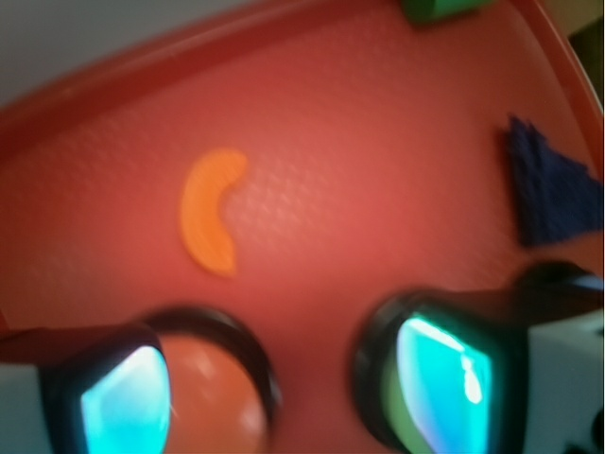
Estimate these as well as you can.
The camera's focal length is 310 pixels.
1. Guess how far the spot at pixel (268,236) is from the lens. In millimeters, please. Format: JSON
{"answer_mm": 159}
2. Depth estimate for the spot at pixel (567,240), please. In millimeters, please. Format: JSON
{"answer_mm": 176}
3. Give me the range from the camera to the spot at pixel (60,157). In millimeters, please. Format: JSON
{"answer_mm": 144}
4. What depth would a depth sensor at the camera report for the spot at pixel (220,357), in millimeters? Format: JSON
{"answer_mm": 122}
5. am i right that the spot at pixel (423,47) is further from camera than the spot at pixel (83,274)
Format: JSON
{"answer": true}
6. From where this photo was taken, how far away is the spot at pixel (320,69), in millimeters? Format: JSON
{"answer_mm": 169}
